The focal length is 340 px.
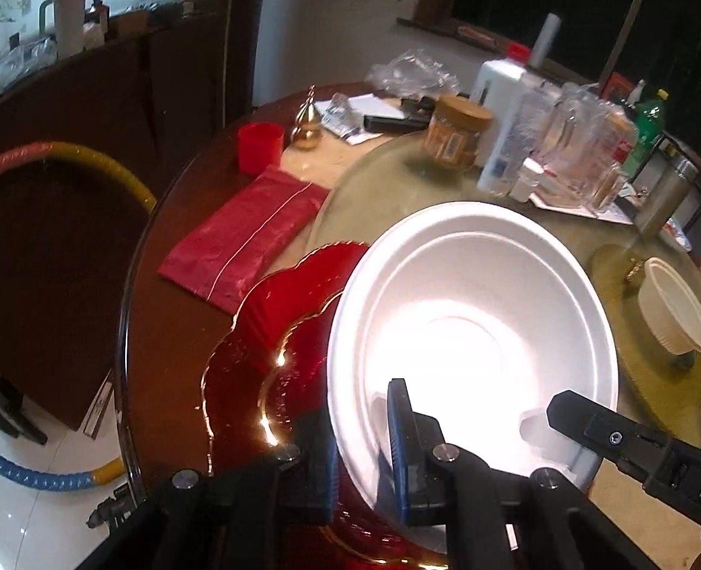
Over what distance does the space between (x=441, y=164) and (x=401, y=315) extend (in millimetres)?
309

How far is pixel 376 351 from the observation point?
0.405ft

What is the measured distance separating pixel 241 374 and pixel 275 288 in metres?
0.049

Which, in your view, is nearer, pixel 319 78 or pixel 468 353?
pixel 468 353

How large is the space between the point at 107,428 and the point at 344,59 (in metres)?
1.813

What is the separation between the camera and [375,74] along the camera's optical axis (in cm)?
58.9

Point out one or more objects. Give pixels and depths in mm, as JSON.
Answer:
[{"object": "red cloth", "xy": [244, 241], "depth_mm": 269}, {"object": "red cup", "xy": [258, 147], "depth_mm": 342}, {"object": "tray", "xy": [581, 201], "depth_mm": 456}, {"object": "stacked red scalloped plates", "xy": [270, 363], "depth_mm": 155}, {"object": "large white foam bowl", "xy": [475, 324], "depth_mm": 153}]

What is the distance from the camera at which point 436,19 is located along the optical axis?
3.769 feet

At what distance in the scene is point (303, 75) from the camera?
1506mm

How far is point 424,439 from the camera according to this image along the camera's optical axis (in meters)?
0.081

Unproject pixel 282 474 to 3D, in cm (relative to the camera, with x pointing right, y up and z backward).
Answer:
(-1.7, -4.6, -7.1)

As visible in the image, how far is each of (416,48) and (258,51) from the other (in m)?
0.830

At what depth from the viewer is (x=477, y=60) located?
1.204 metres

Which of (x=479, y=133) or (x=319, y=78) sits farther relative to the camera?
(x=319, y=78)

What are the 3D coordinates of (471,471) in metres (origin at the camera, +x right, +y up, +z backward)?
(0.028, -0.044, -0.067)

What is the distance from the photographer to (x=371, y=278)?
4.18 inches

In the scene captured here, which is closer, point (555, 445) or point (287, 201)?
point (555, 445)

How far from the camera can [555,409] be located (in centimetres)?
12.2
